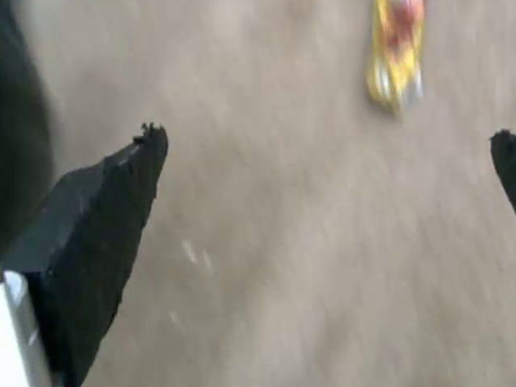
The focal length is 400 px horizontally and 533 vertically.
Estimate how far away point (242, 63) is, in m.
0.51
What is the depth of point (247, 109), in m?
0.48
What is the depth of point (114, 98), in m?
0.49
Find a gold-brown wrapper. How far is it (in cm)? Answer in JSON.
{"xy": [397, 38], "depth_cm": 50.6}
